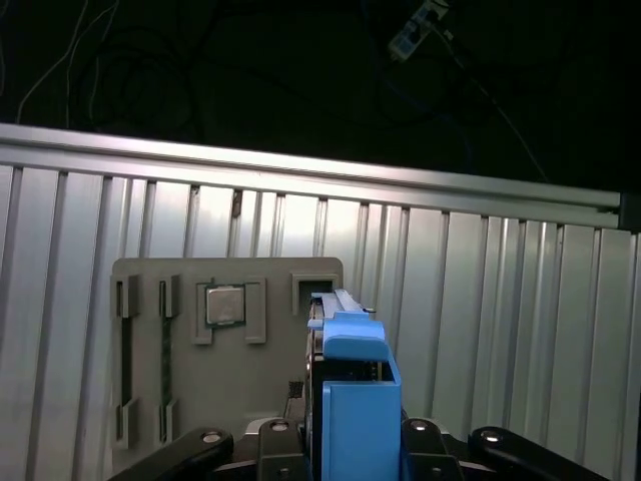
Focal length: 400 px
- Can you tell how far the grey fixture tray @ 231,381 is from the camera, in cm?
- Around 35.7 centimetres
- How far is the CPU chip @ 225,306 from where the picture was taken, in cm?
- Around 35.1 centimetres
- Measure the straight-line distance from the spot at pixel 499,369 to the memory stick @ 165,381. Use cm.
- Around 31.4 centimetres
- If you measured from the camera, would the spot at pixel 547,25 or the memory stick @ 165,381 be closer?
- The memory stick @ 165,381
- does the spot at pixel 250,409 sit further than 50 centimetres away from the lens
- No
